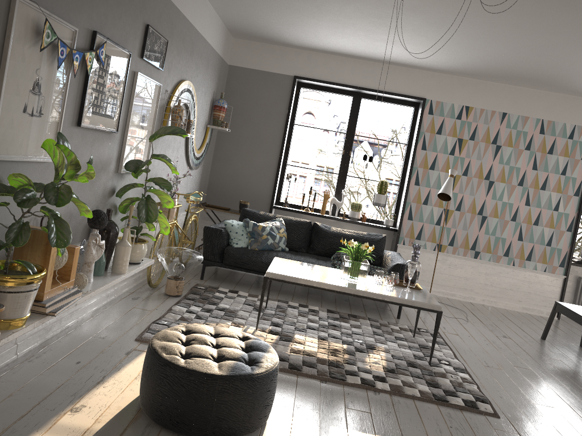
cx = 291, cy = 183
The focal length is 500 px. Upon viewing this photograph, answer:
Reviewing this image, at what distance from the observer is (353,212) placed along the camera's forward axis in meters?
7.02

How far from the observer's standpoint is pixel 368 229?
23.8 feet

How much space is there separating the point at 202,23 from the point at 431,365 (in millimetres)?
4071

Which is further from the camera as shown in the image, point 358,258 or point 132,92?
point 358,258

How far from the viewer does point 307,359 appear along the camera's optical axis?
3.67m

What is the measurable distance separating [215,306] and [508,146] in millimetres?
4589

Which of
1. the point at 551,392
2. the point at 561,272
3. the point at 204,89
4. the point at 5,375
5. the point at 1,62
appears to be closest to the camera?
the point at 1,62

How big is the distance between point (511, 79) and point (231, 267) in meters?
4.29

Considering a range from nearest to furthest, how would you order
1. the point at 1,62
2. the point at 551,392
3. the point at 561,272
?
1. the point at 1,62
2. the point at 551,392
3. the point at 561,272

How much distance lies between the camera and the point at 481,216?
6861 millimetres

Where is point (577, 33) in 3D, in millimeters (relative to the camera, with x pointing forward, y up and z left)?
(4444, 1326, -2534)

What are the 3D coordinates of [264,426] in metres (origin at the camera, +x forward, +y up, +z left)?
(2.68, -1.29, 0.14)

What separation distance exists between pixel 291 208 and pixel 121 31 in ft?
13.2

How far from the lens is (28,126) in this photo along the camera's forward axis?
2.63 metres

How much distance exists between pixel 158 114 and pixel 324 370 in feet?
8.74

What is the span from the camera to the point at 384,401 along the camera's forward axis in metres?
3.26

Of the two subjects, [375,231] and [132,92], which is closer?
[132,92]

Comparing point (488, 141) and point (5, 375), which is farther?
point (488, 141)

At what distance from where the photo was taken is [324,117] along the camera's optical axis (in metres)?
37.7

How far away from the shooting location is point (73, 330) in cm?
348

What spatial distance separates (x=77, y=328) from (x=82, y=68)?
1784 mm

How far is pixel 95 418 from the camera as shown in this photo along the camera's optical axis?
2.47 meters

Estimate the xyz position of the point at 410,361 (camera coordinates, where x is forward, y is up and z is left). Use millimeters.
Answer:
(4009, -1423, -949)
